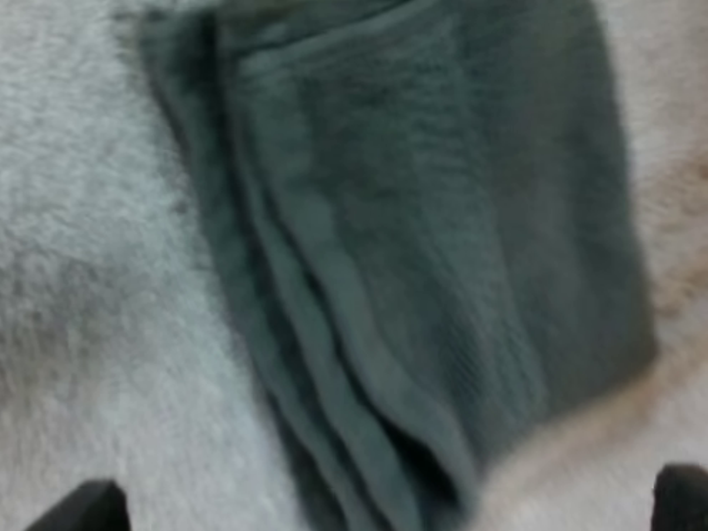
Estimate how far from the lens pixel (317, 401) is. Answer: 22.6 centimeters
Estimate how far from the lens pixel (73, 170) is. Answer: 19.6 centimeters
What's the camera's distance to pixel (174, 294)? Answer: 21.0 centimeters
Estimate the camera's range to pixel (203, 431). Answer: 21.5 centimeters
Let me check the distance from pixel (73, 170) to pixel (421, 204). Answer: 9.3 centimeters
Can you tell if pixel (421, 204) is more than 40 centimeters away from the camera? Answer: No
